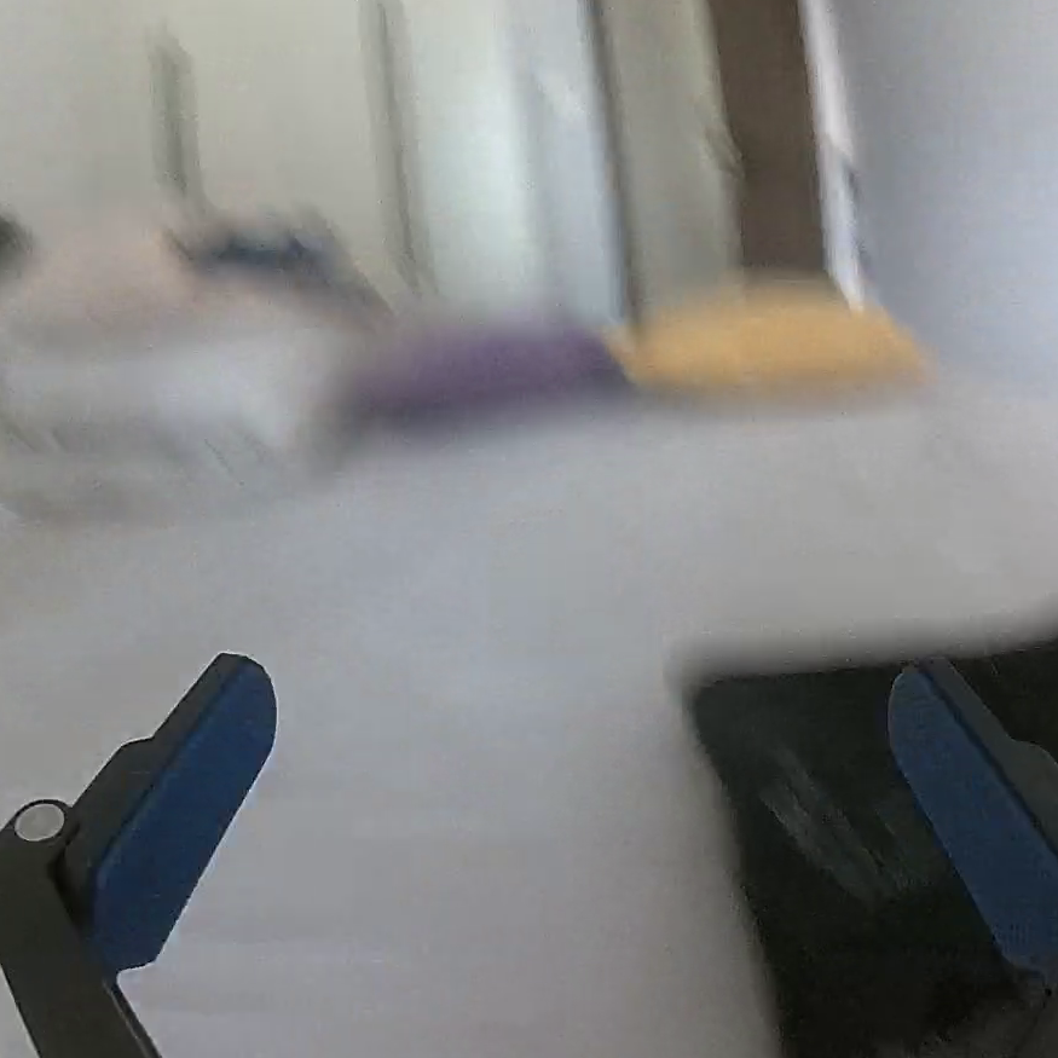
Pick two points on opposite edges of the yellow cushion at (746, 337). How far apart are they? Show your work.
True size: about 47.9 cm
Edge pixels: (611, 342), (907, 333)
Apparent size = sqrt((907 - 611)^2 + (342 - 333)^2) = 296 px
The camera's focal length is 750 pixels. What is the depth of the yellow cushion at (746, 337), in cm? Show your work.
Depth = focal length * true size / apparent size = 750 * 47.9 / 296 = 121.4 cm
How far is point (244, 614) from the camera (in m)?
0.60
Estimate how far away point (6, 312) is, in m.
0.84
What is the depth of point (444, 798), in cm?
37.5
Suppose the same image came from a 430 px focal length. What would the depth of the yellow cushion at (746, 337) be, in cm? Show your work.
Depth = focal length * true size / apparent size = 430 * 47.9 / 296 = 69.6 cm
